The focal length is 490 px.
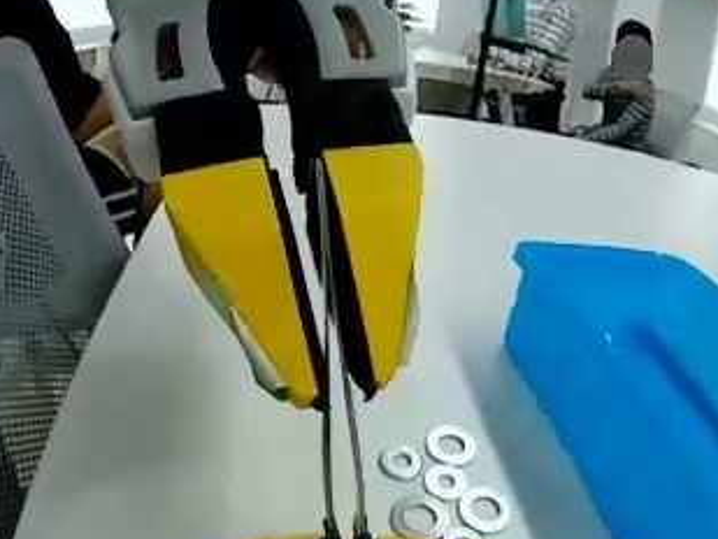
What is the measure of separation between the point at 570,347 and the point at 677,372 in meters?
0.11

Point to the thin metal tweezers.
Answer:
(331, 475)

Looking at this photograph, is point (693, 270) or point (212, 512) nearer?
point (212, 512)

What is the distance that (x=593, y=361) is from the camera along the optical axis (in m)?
0.16

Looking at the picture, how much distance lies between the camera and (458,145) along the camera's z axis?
24.29 inches

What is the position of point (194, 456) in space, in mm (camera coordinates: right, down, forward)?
(-59, 65, 158)

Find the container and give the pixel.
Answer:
(686, 423)

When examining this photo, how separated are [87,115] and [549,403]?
2.433ft

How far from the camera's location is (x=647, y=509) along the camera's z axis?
0.12 meters

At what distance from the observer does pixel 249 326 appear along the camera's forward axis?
0.261 feet

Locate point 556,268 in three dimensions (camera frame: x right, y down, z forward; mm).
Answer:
(96, -2, 226)

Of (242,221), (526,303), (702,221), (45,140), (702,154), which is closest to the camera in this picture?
(242,221)

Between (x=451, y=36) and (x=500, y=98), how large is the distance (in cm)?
222.5

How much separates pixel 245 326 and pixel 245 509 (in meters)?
0.09

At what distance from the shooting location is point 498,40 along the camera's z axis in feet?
5.87

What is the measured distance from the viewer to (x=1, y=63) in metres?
0.20

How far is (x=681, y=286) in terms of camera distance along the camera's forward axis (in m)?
0.24

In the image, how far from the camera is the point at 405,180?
9.7 centimetres

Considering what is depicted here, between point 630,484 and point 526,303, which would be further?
point 526,303
